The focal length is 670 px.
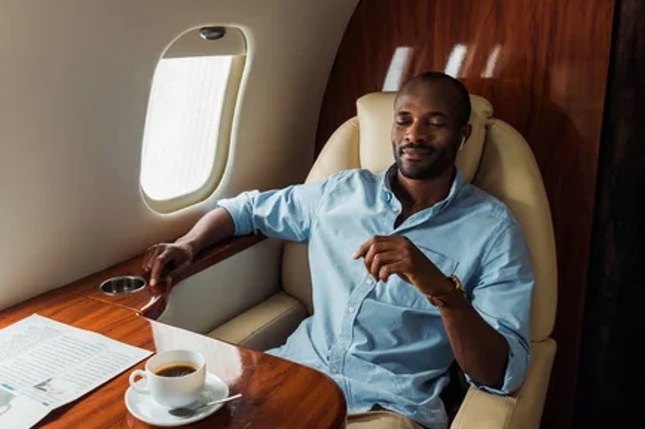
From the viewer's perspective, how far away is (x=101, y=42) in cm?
163

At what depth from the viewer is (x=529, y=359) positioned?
1.66 meters

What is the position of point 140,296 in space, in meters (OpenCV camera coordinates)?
(-0.49, 0.22, 1.77)

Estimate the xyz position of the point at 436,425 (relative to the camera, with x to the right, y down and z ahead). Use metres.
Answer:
(0.27, 0.51, 1.66)

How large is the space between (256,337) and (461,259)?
0.71m

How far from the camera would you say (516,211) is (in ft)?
6.17

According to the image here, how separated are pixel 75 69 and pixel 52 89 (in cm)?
8

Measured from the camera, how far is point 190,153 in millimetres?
2415

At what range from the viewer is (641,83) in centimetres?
212

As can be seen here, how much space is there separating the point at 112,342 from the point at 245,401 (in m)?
0.40

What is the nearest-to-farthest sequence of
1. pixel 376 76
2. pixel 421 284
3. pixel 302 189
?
pixel 421 284 → pixel 302 189 → pixel 376 76

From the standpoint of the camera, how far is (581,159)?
2.21 meters

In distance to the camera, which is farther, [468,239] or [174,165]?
[174,165]

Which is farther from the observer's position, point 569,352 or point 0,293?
point 569,352

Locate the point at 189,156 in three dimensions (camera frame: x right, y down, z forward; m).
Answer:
(-0.49, -0.21, 2.42)

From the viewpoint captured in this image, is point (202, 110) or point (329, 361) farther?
point (202, 110)

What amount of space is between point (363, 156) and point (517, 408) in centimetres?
93

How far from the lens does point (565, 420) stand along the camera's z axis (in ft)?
8.08

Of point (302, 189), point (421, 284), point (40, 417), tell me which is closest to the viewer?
point (40, 417)

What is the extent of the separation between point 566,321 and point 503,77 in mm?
860

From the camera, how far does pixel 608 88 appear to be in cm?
216

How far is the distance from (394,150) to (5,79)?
1045 millimetres

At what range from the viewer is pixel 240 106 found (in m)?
2.35
